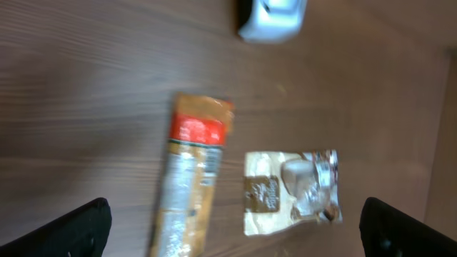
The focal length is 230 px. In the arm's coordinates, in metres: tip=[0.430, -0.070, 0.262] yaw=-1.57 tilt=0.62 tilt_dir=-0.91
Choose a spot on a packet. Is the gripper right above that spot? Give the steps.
Packet: pixel (290, 179)
Where the gripper would land: (135, 135)
Gap right in the picture ≈ 0.293 m
Gap up in the picture ≈ -0.104 m
Picture right, in the arm's axes = (cos(yaw), sin(yaw)) = (cos(-1.57), sin(-1.57)) = (0.001, -1.000)
Picture up, in the arm's axes = (-sin(yaw), cos(yaw)) = (1.000, 0.001)
Move = gap right * picture right + gap up * picture up = 0.293 * (0.001, -1.000) + (-0.104) * (1.000, 0.001) = (-0.104, -0.293) m
New position = tip + move = (0.430, -0.070) + (-0.104, -0.293) = (0.326, -0.363) m
Distance to move = sqrt((-0.104)^2 + (-0.293)^2) = 0.311 m
Lined up (within 0.02 m)? 0.311 >= 0.02, so no
